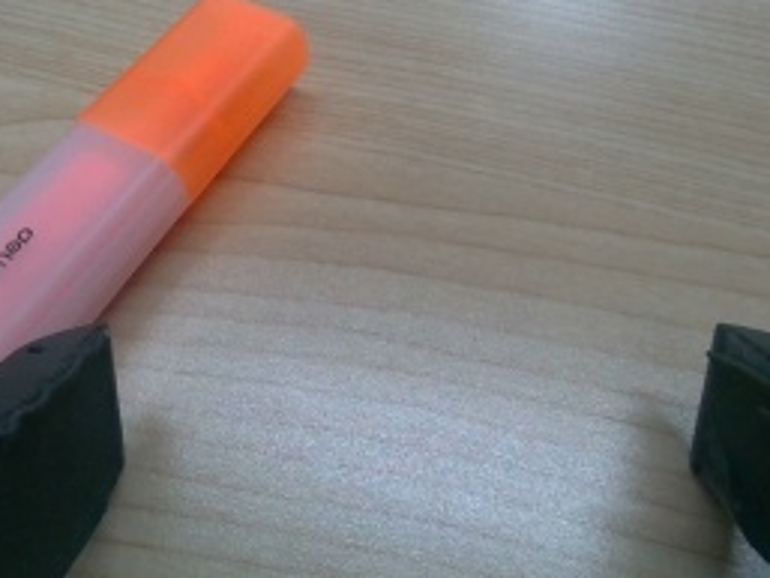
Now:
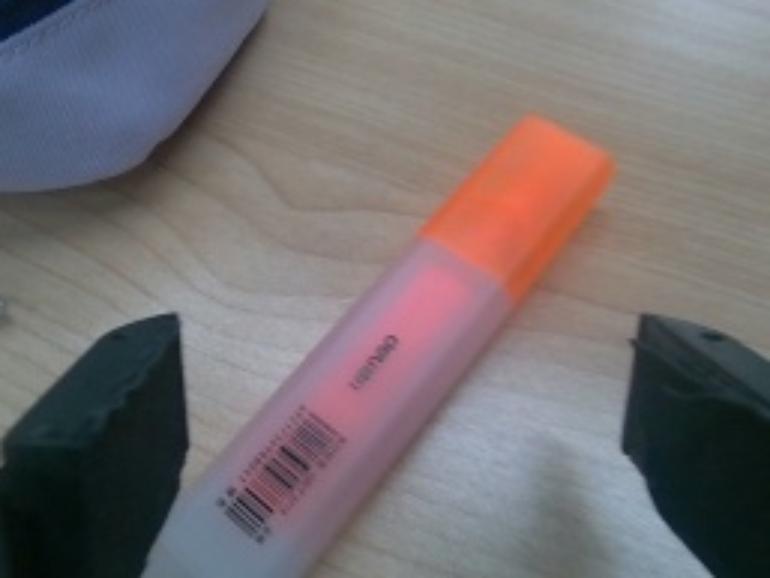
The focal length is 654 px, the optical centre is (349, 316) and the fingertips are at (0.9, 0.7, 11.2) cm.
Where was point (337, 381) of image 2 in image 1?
out of view
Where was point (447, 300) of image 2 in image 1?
[99, 185]
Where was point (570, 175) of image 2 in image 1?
[253, 45]
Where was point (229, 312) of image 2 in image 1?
out of view
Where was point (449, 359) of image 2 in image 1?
[102, 250]
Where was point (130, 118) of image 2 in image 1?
out of view
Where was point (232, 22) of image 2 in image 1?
out of view
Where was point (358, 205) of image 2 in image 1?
[40, 115]
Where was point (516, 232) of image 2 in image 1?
[188, 107]
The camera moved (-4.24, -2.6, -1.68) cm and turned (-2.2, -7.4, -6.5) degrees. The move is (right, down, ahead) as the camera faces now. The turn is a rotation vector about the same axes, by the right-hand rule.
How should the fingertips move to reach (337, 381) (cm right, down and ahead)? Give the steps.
Same point in image 1: out of view, so can't triangulate
Estimated depth ≈ 11.9 cm
Right of the camera = (x - centre x) × depth / focal length = (337 - 349) × 11.9 / 654 = -0.2 cm
Down from the camera = (y - centre y) × depth / focal length = (381 - 316) × 11.9 / 654 = 1.2 cm
From the fingertips = (right, down, depth) - fingertips = (-0.2, 1.2, 11.9) - (0.9, 0.7, 11.2) = (-1.1, 0.5, 0.7) cm
Between the fingers? yes
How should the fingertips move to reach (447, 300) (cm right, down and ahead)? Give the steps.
Same point in image 1: (99, 185)
Lens distortion: small
Without the rotation = (99, 185) rotated by (2.2, 7.4, 6.5) degrees = (207, 142)
Parallax in x = 207 - 447 = -240 px
Pixels from centre = 207 - 349 = -142 px
Depth = (focal length × move right - pixels from centre × move ahead) / parallax = (654 × (-4.24) - (-142) × (-1.68)) / (-240) = (-2772.96 - 238.56) / (-240) = -3011.52 / (-240) = 12.5 cm
Right of the camera = (x - centre x) × depth / focal length = (447 - 349) × 12.5 / 654 = 1.9 cm
Down from the camera = (y - centre y) × depth / focal length = (300 - 316) × 12.5 / 654 = -0.3 cm
From the fingertips = (right, down, depth) - fingertips = (1.9, -0.3, 12.5) - (0.9, 0.7, 11.2) = (1.0, -1.0, 1.3) cm
Between the fingers? maybe
